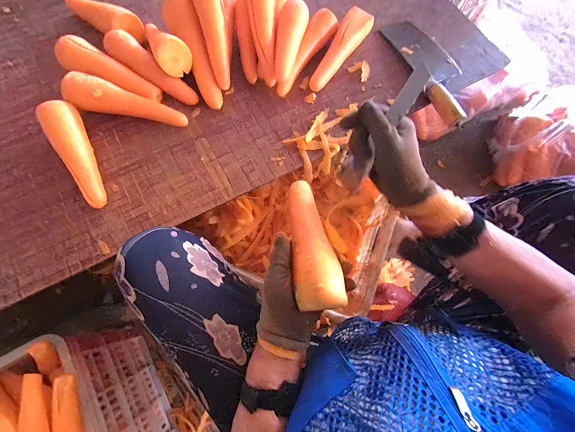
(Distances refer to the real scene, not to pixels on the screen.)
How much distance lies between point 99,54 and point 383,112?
0.49m

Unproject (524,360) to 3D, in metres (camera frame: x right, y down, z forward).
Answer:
(0.226, 0.138, 0.250)

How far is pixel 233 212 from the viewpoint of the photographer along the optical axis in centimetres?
56.1

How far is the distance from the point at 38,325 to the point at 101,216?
1.867 ft

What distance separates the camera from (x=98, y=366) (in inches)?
20.07

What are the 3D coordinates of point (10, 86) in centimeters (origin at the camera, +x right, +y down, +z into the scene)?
(-52.3, -24.4, 49.4)

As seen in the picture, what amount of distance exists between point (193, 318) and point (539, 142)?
904mm

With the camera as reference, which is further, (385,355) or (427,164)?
(427,164)

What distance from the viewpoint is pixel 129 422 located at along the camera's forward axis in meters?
0.51

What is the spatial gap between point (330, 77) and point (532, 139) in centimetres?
60.2

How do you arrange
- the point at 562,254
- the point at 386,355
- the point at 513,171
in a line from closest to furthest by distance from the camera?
the point at 386,355, the point at 562,254, the point at 513,171

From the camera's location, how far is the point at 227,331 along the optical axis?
332mm

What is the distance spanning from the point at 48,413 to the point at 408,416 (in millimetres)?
499

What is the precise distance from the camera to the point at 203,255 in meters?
0.36

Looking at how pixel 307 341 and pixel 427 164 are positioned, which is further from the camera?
pixel 427 164

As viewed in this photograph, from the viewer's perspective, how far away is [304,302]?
1.015 ft

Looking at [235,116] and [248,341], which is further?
[235,116]

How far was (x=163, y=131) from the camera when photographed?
467 mm

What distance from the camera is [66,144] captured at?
413 millimetres

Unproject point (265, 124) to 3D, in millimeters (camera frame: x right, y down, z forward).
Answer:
(-41, -169, 482)

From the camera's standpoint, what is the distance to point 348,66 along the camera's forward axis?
514 mm

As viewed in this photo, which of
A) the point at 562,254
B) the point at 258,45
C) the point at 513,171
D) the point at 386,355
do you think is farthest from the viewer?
the point at 513,171

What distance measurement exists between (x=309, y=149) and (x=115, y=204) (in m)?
0.34
